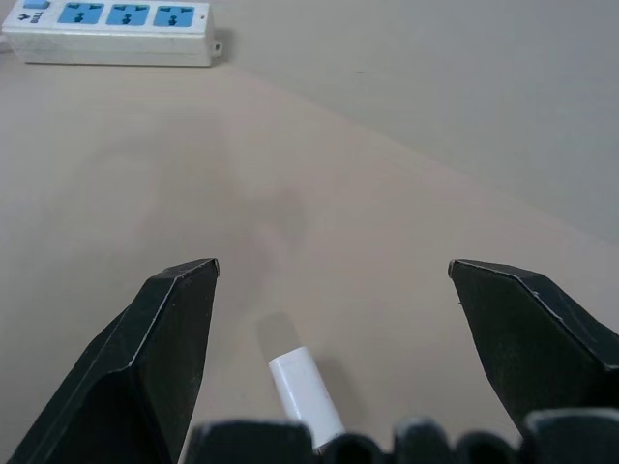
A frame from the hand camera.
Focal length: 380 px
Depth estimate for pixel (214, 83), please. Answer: 36.5 cm.
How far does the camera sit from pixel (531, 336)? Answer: 7.1 cm.
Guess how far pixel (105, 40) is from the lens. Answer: 34.5 cm.
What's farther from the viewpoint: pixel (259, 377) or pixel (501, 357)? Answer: Pixel (259, 377).
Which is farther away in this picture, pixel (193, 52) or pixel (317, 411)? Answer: Pixel (193, 52).
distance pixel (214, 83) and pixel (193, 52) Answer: 3.6 cm.
